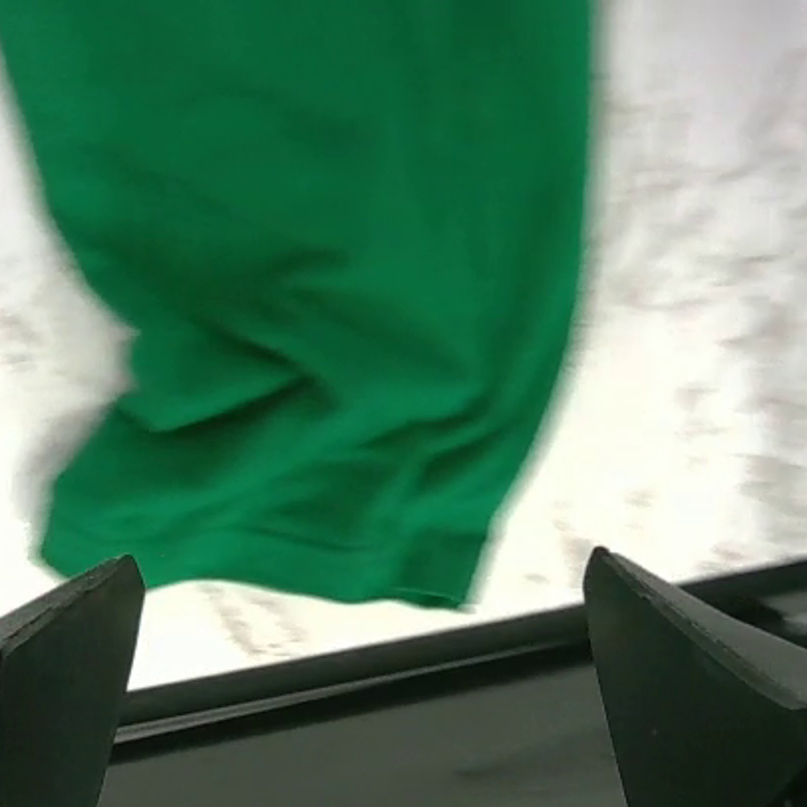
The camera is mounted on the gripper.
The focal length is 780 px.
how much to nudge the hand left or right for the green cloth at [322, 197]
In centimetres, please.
left by 1.1
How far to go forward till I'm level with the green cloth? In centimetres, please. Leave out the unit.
13.5
